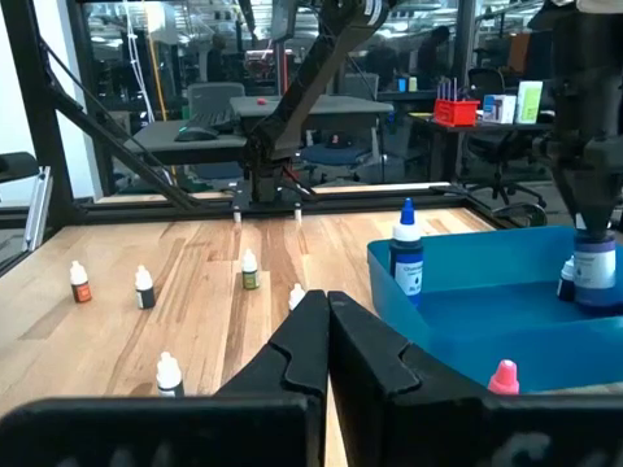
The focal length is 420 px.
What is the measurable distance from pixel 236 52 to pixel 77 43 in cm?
120.5

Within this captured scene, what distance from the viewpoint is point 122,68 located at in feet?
10.856

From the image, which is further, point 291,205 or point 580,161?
point 291,205

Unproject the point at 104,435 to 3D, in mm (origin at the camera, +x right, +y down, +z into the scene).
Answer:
(-18, 17, 34)

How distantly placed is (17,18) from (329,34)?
463 mm

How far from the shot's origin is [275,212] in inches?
29.72

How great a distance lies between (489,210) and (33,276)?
2.304 ft

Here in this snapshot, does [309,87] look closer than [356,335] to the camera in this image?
No

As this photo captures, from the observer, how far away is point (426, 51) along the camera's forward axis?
366.5cm

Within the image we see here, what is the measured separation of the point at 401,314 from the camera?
37.1 centimetres

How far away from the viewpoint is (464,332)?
1.383 ft

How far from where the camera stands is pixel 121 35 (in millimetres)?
3233

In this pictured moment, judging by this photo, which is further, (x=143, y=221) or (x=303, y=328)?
(x=143, y=221)

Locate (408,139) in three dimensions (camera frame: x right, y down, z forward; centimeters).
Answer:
(82.6, -81.0, 370.3)

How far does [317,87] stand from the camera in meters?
0.619

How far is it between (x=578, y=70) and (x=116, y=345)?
1.625 ft

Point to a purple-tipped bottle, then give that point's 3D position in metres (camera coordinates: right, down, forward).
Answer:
(592, 265), at (0.269, 0.031, 0.420)

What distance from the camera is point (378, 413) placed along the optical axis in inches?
2.54
